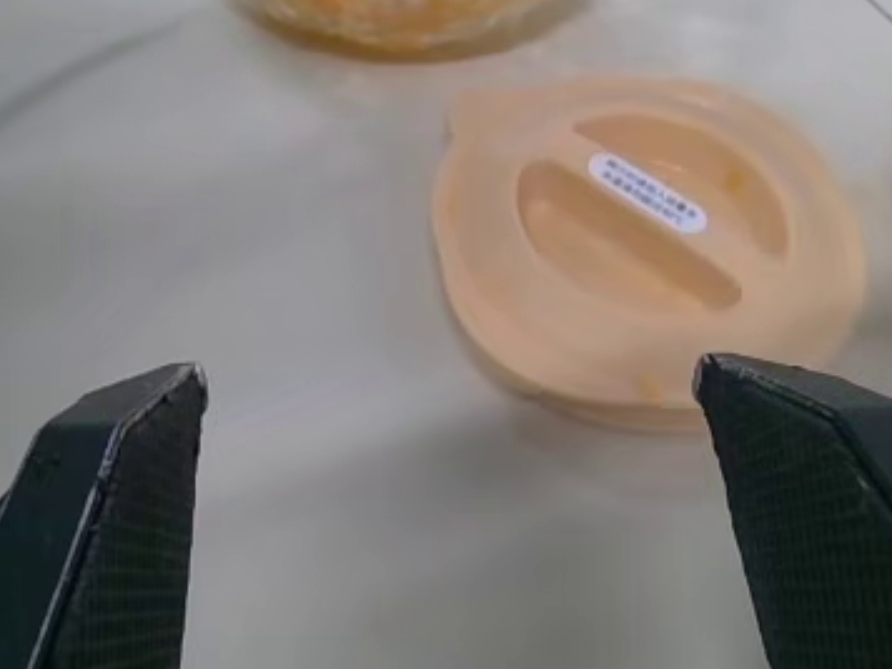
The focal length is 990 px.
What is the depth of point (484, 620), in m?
0.241
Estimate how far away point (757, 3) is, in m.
0.382
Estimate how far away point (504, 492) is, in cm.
26.1
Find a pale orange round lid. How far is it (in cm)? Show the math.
Position in the image: (635, 226)
Opposite edges: (439, 253), (863, 253)
Apparent span = 863 − 439 = 424 px
Actual span ≈ 12.2 cm
Distance from the camera = focal length × actual span ÷ apparent span = 990 × 12.2 ÷ 424 = 28.5 cm
